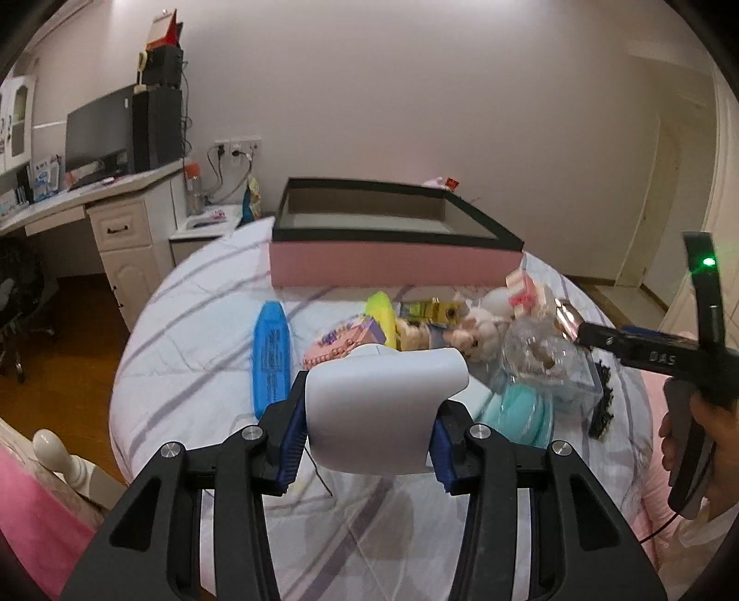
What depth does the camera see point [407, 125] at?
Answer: about 122.0 cm
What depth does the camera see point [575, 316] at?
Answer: about 20.0 cm
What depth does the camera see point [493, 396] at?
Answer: about 15.0 cm
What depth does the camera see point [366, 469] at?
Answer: about 9.1 cm
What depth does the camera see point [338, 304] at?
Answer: about 24.5 cm
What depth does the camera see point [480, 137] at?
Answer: about 129.7 cm
